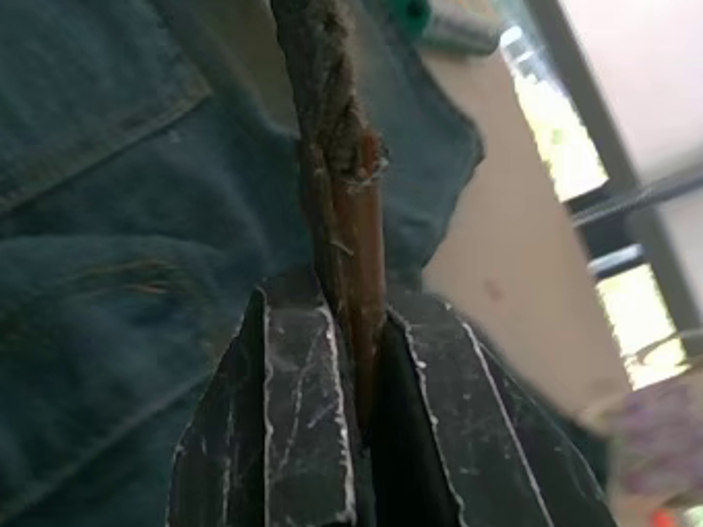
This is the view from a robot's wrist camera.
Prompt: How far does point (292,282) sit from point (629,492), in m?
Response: 0.417

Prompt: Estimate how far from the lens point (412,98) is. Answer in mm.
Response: 464

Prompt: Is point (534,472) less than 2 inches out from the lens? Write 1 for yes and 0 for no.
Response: 0

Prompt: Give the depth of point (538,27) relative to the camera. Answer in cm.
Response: 77.6

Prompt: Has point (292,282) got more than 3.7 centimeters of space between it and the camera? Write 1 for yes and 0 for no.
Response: 1

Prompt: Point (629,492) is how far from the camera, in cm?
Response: 45.2

